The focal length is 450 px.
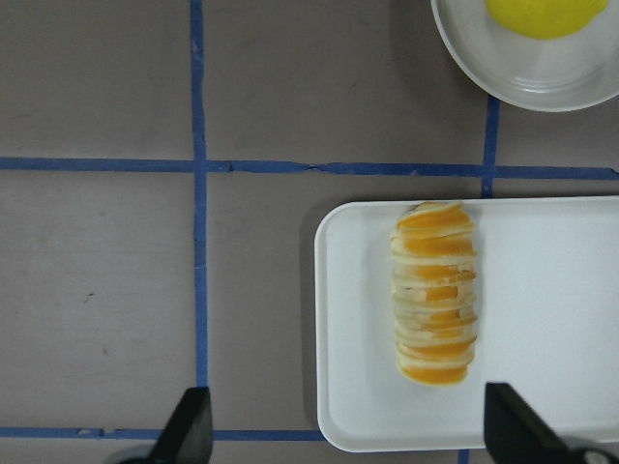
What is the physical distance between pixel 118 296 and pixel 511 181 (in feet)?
1.13

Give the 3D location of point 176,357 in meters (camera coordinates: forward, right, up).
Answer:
(0.391, -0.117, -0.109)

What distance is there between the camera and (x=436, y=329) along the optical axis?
1.134ft

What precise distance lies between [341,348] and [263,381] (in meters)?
0.07

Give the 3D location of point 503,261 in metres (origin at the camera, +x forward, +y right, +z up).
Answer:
(0.381, 0.162, -0.025)

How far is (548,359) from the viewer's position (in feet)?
1.29

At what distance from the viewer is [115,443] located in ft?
1.32

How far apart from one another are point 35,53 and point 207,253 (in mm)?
206

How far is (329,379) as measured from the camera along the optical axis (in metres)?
0.39

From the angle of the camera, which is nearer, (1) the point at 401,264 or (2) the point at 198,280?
(1) the point at 401,264

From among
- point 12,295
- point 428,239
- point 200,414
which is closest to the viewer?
point 200,414

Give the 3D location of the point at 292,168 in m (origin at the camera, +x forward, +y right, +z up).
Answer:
(0.368, -0.016, 0.052)

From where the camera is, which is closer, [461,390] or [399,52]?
[399,52]

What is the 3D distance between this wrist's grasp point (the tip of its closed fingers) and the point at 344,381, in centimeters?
24.6

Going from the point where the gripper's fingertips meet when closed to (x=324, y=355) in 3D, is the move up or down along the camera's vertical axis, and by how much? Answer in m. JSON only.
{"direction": "down", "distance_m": 0.049}

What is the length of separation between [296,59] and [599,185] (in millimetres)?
270

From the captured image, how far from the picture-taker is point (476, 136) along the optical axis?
0.37 meters

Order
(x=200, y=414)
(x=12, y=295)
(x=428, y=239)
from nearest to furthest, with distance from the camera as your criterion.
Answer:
(x=200, y=414) → (x=428, y=239) → (x=12, y=295)

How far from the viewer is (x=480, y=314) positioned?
1.272ft

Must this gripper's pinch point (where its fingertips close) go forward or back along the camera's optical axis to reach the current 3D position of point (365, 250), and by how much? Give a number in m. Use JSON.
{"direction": "forward", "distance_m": 0.217}

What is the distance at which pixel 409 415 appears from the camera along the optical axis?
0.40 m

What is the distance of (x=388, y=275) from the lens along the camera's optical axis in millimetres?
381

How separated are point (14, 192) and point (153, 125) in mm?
129

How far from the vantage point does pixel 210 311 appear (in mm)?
385

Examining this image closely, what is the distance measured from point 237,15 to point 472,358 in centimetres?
32.9

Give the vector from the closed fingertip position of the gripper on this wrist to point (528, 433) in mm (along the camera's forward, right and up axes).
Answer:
(-46, 44, 6)

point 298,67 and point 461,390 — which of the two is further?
point 461,390
